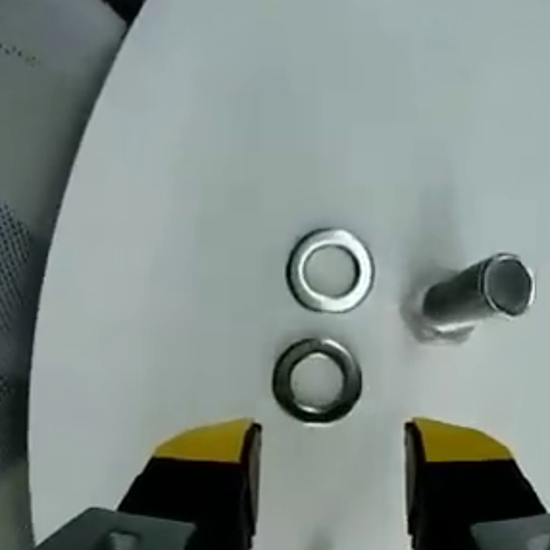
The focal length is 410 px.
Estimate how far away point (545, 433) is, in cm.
15.0
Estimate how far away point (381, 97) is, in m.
0.19
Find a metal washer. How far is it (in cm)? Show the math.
Pixel: (335, 237)
Edges: (287, 271), (374, 271)
Size in pixels = 374 - 287 = 87 px
Actual size ≈ 3.6 cm
Depth = focal length · actual size / size in pixels = 410 · 3.6 / 87 = 17.0 cm
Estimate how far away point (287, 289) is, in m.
0.17
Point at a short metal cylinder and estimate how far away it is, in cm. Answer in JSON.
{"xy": [489, 289], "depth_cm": 10.2}
